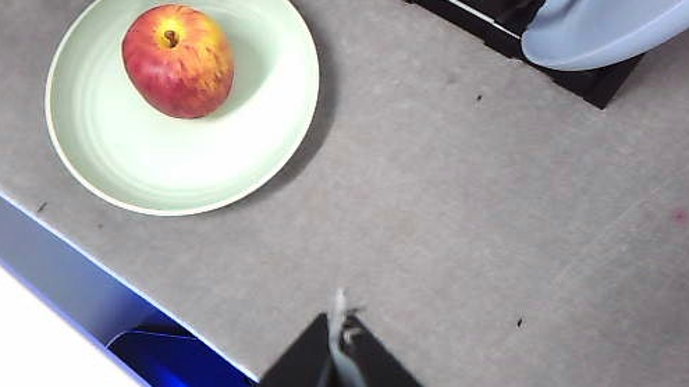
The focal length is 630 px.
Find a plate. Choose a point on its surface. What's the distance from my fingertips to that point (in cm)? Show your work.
Where the fingertips would meet: at (337, 329), depth ≈ 13.4 cm
Plate: at (110, 148), depth ≈ 46.2 cm
Ahead = object depth - fingertip depth = 46.2 - 13.4 = 32.8 cm
Right of the fingertips ≈ -16.7 cm
Down from the fingertips ≈ -7.0 cm
Distance = √(ahead² + right² + down²) = √(32.8² + (-16.7)² + (-7.0)²) = 37.5 cm
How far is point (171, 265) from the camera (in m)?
0.443
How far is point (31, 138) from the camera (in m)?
0.475
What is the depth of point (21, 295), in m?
0.438
